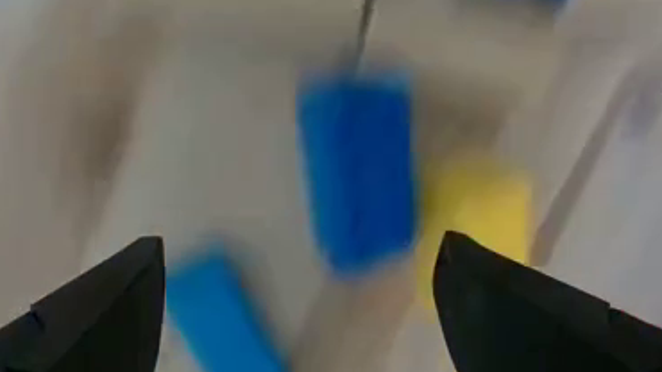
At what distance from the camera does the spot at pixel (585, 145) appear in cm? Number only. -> 25.4
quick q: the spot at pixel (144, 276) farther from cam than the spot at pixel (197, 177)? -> No.
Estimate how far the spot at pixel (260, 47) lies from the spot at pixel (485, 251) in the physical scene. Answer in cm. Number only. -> 10.5
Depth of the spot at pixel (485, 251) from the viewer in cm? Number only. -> 10.2
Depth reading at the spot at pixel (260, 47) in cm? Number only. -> 17.9
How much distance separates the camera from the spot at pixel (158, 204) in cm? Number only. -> 18.6
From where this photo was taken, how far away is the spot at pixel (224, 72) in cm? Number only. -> 17.7
